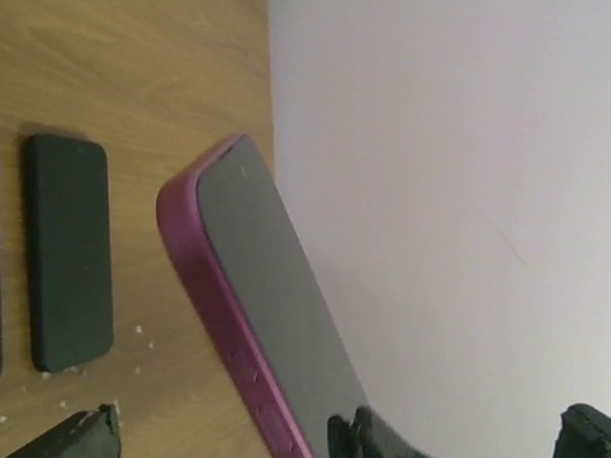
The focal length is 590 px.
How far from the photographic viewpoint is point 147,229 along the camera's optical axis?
0.483 metres

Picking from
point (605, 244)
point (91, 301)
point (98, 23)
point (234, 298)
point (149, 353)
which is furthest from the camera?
point (605, 244)

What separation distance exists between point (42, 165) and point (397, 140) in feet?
1.801

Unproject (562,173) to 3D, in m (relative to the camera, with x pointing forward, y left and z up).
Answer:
(0.757, -0.340, 0.074)

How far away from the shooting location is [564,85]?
75.7 centimetres

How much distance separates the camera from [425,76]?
80.5 centimetres

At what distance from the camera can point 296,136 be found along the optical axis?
85.1 centimetres

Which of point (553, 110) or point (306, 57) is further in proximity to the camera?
point (306, 57)

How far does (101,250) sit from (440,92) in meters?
0.550

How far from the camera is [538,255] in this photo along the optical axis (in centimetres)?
76.5

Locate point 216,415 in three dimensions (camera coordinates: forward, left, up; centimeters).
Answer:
(58.7, 8.9, -18.7)

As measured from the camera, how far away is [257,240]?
0.131 m

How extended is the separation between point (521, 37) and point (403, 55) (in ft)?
0.519

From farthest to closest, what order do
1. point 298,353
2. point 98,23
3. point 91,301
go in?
point 98,23 → point 91,301 → point 298,353

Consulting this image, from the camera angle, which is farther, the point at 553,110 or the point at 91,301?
the point at 553,110

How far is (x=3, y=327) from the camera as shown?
0.333m

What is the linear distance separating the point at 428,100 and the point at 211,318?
2.463ft

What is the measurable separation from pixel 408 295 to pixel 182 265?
28.96 inches

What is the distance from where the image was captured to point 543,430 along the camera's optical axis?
76.3 cm

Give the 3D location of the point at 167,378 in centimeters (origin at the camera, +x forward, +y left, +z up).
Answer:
(49.9, 11.7, -12.7)

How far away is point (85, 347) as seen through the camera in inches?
15.24

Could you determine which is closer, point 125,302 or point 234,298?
point 234,298

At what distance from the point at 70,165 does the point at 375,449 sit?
30.8 centimetres
